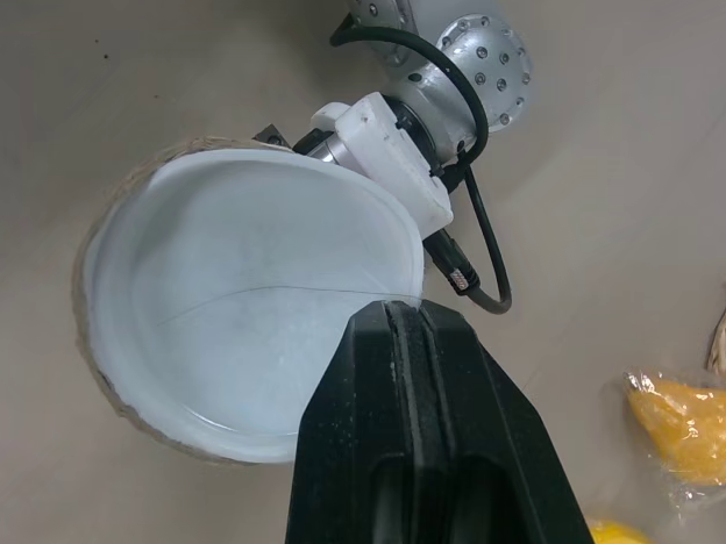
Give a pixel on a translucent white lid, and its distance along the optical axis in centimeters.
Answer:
(246,319), 10.8 centimeters

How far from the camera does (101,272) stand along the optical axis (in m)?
0.087

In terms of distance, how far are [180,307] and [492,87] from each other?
17.3cm

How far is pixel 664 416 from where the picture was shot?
0.310 m

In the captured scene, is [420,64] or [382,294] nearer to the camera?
[382,294]

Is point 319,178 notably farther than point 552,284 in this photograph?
No

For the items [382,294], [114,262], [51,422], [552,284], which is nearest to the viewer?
[114,262]

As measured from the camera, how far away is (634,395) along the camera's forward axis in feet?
1.058

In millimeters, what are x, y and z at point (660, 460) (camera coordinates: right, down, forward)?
(216, 137, 326)

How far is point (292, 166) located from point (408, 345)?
46 millimetres

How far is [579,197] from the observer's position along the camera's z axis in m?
0.317

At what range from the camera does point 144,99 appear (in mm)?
214

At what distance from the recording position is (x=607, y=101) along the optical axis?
12.83 inches

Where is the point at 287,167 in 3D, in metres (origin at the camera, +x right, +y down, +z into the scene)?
(-0.016, -0.022, 0.095)

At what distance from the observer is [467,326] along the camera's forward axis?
78 mm

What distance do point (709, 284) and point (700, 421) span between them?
5.10 inches

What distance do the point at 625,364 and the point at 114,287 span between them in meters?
0.355

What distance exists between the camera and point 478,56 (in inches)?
8.04
